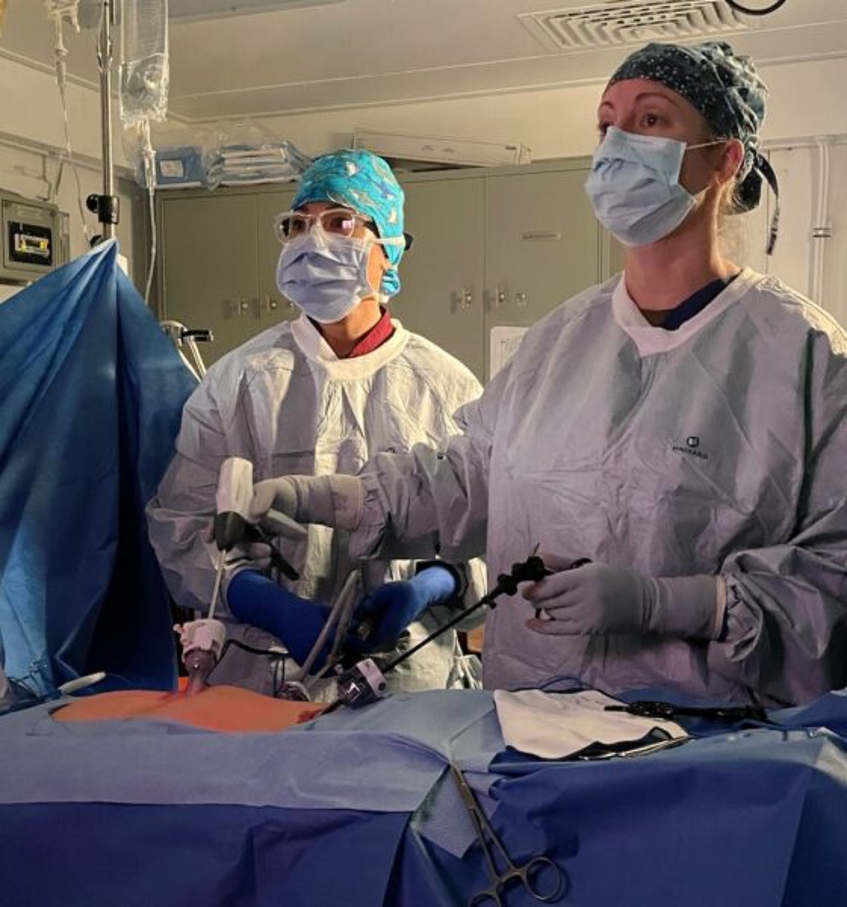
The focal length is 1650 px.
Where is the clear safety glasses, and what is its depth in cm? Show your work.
Pixel: (327, 225)
Endpoints: (274, 222), (404, 239)
Size in pixels = √((404 - 274)² + (239 - 222)²) = 131 px
True size ≈ 18.4 cm
Distance from the camera = focal length · true size / size in pixels = 1650 · 18.4 / 131 = 231.8 cm
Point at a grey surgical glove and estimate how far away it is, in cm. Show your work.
Pixel: (625, 603)
Endpoints: (524, 596), (722, 609)
Size in pixels = √((722 - 524)² + (609 - 596)²) = 198 px
True size ≈ 20.9 cm
Distance from the camera = focal length · true size / size in pixels = 1650 · 20.9 / 198 = 174.2 cm
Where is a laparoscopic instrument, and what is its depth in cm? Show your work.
Pixel: (226, 541)
Endpoints: (192, 690), (250, 463)
Size in pixels = √((250 - 192)² + (690 - 463)²) = 234 px
True size ≈ 27.2 cm
Distance from the camera = focal length · true size / size in pixels = 1650 · 27.2 / 234 = 191.8 cm
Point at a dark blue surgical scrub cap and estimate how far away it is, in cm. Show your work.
Pixel: (714, 103)
Endpoints: (669, 44), (778, 221)
Size in pixels = √((778 - 669)² + (221 - 44)²) = 208 px
True size ≈ 23.8 cm
Distance from the camera = focal length · true size / size in pixels = 1650 · 23.8 / 208 = 188.8 cm
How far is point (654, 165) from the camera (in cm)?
188.4
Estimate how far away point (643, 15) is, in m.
3.433
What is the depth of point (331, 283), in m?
2.284
